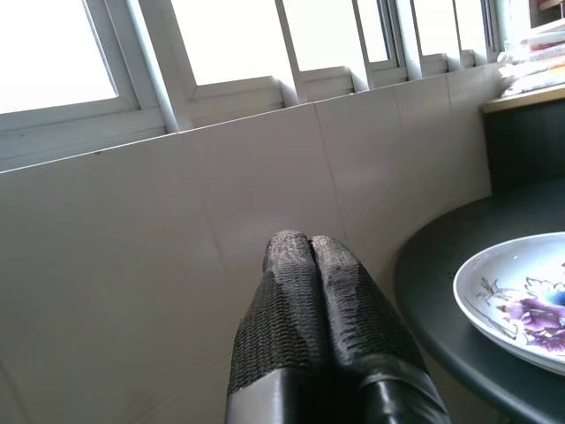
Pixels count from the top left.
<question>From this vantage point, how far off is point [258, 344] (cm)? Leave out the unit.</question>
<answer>6.1</answer>
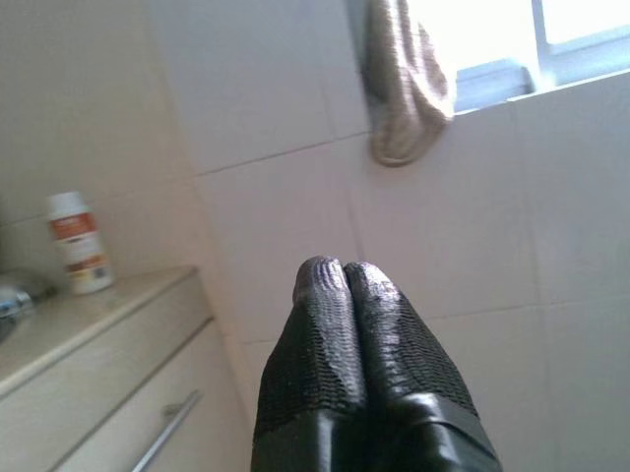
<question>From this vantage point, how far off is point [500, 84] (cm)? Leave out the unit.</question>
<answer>50.0</answer>
